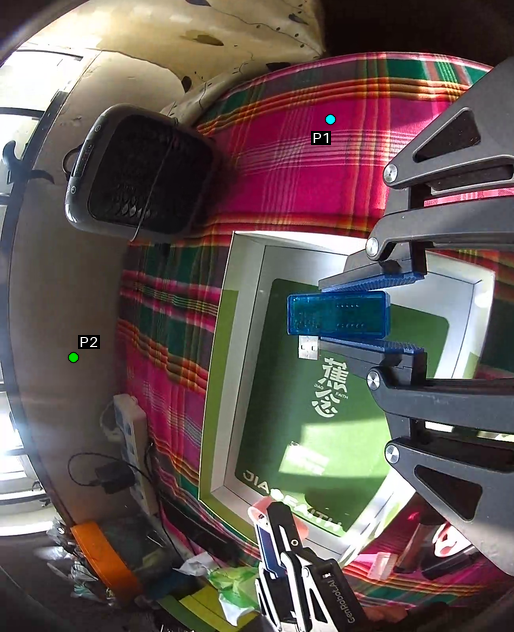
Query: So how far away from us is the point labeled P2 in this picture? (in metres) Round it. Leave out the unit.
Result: 0.29
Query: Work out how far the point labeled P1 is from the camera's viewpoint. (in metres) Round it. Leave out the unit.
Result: 0.14
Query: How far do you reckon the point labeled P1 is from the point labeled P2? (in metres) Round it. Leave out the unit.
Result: 0.44
